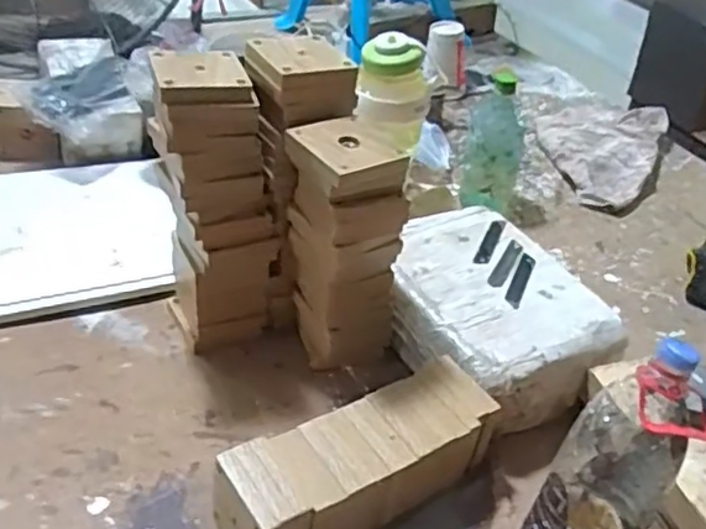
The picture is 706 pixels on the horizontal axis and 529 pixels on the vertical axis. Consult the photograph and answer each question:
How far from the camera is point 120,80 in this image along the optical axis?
3.408 ft

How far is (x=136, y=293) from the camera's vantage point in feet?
2.848

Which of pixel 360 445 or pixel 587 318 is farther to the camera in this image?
pixel 587 318

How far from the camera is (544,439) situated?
2.588 feet

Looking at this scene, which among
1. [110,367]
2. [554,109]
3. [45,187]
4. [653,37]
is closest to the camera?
[110,367]

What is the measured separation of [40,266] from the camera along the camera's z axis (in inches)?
34.02

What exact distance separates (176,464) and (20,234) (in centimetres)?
37.0

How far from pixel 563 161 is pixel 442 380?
1.969 ft

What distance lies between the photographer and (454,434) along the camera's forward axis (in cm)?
66.7

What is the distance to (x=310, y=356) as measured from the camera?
834mm

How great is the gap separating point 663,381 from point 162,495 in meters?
0.436

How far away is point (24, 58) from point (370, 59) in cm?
66.5

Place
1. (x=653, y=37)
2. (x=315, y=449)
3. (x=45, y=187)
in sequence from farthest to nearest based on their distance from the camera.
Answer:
(x=653, y=37) → (x=45, y=187) → (x=315, y=449)

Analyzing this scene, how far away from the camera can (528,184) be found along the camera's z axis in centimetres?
117.0

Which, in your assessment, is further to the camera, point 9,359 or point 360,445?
point 9,359

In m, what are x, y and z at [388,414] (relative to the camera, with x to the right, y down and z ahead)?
(0.033, 0.137, 0.678)

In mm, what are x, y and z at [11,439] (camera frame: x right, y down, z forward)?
(-308, 158, 681)

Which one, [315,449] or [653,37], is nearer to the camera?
[315,449]

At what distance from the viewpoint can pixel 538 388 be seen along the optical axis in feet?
2.457

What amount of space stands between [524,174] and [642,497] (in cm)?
71.0

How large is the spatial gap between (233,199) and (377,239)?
147 mm

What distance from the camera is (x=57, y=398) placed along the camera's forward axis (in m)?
0.732

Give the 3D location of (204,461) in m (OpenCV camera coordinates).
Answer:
(-0.139, 0.185, 0.702)
